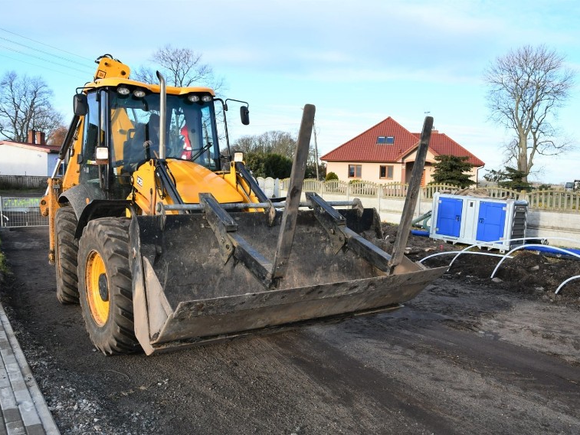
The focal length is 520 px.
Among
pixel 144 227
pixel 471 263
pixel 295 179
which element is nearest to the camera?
pixel 295 179

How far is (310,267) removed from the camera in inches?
214

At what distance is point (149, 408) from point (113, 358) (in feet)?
3.74

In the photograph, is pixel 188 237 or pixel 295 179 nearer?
pixel 295 179

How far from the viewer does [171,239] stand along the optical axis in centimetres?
465

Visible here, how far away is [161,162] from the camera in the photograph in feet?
17.8

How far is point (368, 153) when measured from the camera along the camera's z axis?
4498 centimetres

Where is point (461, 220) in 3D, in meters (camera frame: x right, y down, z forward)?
(4.87, 0.10, 14.82)

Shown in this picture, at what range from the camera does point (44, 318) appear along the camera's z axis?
630cm

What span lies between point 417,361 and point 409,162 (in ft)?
129

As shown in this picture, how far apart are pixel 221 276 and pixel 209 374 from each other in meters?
0.90

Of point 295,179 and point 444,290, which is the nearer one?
point 295,179

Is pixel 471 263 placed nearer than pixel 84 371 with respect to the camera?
No

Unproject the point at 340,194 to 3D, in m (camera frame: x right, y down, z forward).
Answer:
(2.29, -1.03, 23.60)

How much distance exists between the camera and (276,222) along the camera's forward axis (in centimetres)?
537

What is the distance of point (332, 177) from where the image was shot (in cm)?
4367

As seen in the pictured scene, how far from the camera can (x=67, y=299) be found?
21.8 ft

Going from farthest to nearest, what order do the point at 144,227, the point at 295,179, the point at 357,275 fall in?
1. the point at 357,275
2. the point at 144,227
3. the point at 295,179

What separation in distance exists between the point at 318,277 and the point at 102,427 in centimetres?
256

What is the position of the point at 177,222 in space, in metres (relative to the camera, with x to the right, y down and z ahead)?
(-1.01, 0.04, 4.65)

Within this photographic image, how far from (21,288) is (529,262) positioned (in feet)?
29.8

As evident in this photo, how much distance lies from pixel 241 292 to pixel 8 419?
2166 millimetres

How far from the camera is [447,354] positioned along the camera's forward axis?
5370mm
